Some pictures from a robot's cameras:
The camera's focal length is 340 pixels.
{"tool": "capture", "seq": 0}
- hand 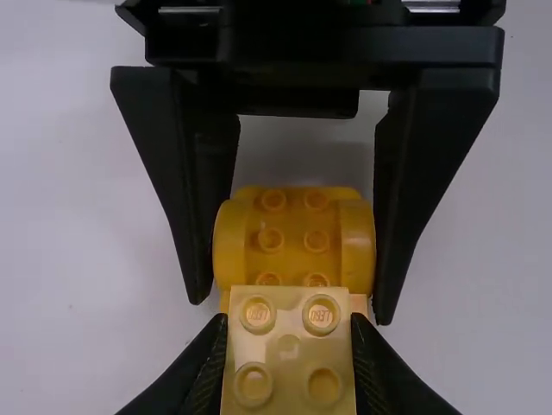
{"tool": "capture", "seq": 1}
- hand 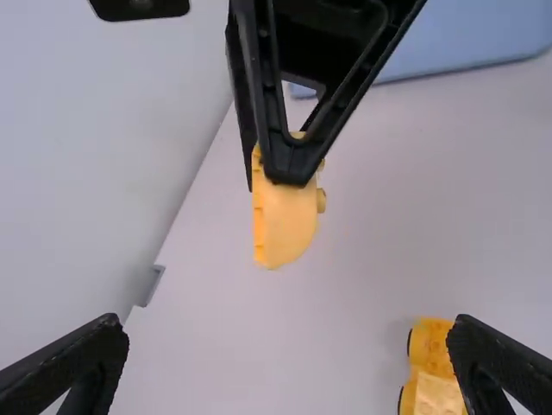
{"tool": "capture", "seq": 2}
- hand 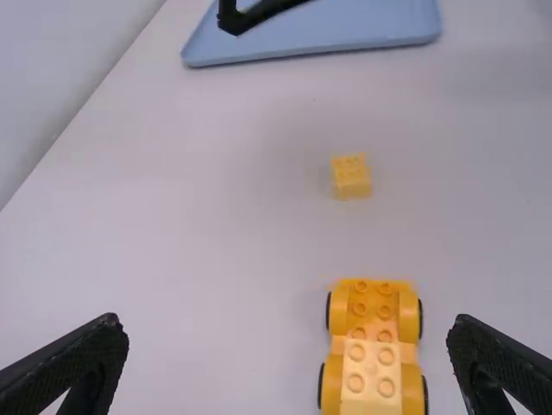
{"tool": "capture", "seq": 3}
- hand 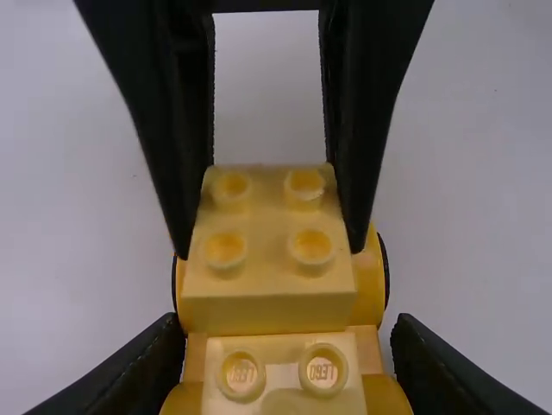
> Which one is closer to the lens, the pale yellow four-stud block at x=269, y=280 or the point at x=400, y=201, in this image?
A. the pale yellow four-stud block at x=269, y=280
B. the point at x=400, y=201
A
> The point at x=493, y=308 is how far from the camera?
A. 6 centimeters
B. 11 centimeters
B
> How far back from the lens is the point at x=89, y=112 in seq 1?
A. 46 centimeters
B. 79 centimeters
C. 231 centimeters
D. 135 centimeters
A
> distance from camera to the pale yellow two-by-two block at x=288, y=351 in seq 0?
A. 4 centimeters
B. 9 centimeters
B
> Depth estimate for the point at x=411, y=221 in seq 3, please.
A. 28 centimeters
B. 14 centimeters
B
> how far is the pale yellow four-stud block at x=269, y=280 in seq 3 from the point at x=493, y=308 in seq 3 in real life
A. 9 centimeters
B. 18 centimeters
A
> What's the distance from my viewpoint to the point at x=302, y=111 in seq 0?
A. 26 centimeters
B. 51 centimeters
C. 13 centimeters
C
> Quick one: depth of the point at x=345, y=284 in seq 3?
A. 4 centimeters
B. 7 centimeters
B
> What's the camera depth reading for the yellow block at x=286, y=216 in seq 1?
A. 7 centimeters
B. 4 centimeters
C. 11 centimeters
C
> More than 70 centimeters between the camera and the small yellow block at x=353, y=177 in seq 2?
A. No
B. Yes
A
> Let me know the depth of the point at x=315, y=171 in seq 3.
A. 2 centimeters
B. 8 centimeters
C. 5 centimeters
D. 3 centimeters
B
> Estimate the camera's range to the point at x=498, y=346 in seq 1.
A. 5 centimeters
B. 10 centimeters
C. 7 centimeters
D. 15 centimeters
C
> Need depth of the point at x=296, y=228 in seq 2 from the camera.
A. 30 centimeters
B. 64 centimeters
A
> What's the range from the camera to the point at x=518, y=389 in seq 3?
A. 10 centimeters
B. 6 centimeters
A
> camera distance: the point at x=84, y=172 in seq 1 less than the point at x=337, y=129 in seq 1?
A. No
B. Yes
A
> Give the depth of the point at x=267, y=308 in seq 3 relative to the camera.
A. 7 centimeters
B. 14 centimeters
A
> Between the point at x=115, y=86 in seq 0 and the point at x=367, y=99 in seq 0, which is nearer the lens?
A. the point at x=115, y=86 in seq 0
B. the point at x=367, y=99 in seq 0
A
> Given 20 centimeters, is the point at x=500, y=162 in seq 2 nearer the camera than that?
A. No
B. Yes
A
